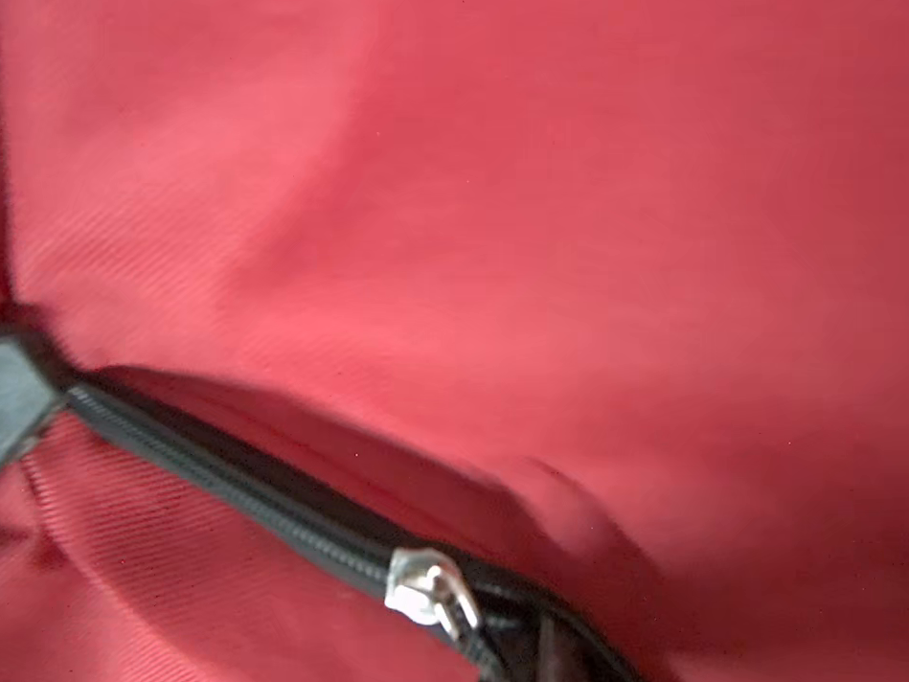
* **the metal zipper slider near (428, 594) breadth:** 1.5 centimeters.
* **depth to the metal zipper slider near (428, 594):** 9.8 centimeters.
